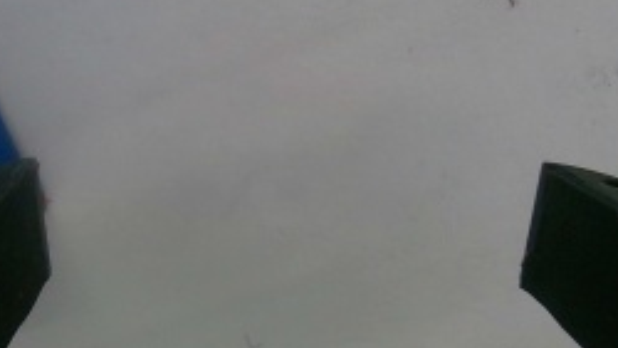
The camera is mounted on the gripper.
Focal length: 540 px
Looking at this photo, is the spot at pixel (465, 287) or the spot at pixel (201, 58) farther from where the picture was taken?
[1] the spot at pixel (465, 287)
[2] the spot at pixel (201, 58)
1
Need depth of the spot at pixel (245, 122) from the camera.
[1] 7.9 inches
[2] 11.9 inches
1
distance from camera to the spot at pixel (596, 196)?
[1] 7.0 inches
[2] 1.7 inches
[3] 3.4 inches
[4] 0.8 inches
3
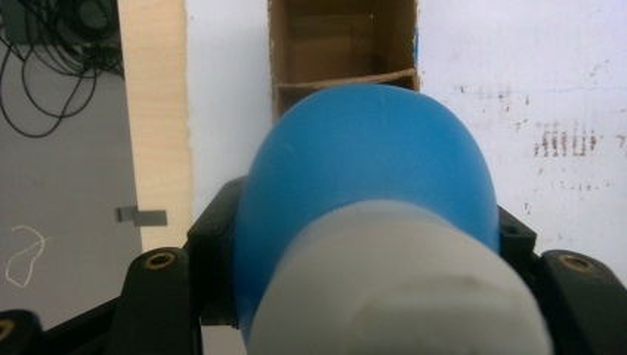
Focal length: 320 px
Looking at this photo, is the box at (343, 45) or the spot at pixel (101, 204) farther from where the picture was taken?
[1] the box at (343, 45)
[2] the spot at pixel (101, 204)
2
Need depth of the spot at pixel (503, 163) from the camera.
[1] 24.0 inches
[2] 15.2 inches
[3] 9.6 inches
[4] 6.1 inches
2
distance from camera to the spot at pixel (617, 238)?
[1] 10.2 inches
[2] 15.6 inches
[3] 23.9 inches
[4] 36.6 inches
2
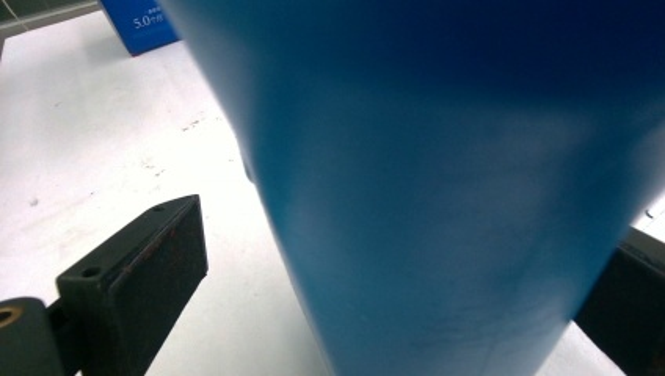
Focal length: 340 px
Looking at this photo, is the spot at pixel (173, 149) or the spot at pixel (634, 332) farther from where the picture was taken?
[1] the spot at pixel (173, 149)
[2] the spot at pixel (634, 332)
1
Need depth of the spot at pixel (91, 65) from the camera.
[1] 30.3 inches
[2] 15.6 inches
2
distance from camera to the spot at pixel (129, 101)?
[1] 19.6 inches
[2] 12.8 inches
2
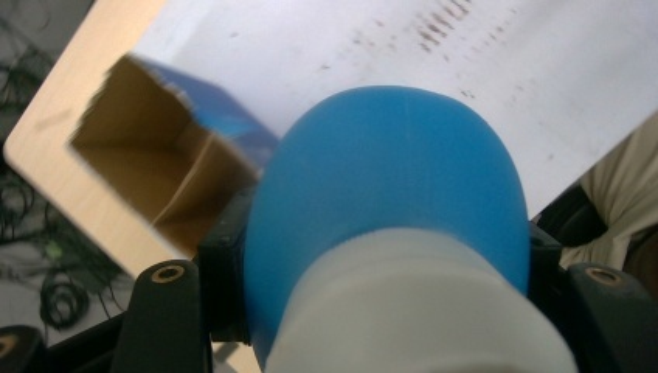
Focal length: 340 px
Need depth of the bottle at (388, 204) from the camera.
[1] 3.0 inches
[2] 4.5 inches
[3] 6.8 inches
1
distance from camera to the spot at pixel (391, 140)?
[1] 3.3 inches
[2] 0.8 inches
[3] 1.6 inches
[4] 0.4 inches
1
